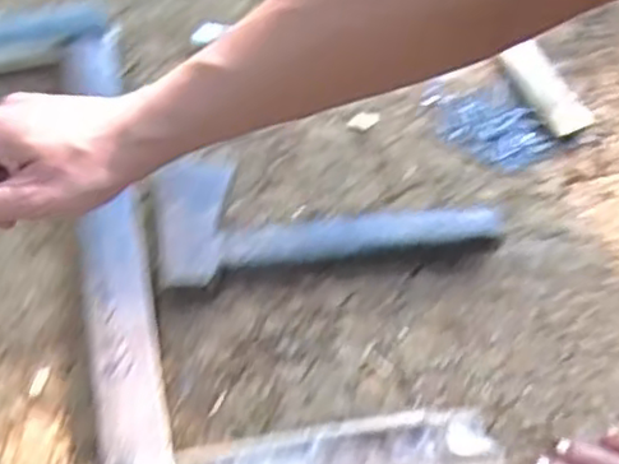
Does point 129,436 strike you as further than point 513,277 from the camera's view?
No

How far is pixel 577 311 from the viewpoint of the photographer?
618mm

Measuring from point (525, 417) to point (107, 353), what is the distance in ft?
0.94

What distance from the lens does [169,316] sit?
599mm

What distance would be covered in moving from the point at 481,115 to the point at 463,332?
0.20 metres

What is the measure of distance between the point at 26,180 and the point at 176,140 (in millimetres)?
86

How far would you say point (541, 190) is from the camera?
0.68m

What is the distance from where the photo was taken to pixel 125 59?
2.341 ft

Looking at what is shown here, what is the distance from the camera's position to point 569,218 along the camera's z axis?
2.179 ft

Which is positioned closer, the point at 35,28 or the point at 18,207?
the point at 18,207

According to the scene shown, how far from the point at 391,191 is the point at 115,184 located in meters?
0.29

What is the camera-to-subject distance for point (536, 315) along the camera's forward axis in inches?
24.07

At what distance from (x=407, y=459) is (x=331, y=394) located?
0.07 metres

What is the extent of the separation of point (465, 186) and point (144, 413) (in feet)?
1.03

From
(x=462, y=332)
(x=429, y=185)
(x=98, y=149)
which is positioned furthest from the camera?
(x=429, y=185)

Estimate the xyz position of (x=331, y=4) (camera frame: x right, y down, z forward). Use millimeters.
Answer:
(10, -104, 370)

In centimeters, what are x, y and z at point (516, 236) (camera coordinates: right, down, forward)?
(15.8, 0.3, 64.4)

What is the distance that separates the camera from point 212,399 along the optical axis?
0.57 metres

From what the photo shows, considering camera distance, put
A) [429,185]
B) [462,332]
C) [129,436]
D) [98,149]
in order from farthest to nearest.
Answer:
1. [429,185]
2. [462,332]
3. [129,436]
4. [98,149]

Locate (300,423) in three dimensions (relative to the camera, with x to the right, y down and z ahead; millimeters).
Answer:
(-7, 130, 554)

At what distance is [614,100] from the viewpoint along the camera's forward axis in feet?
2.40

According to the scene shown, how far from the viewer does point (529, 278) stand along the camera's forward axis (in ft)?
2.06

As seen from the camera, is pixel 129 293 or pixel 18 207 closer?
pixel 18 207
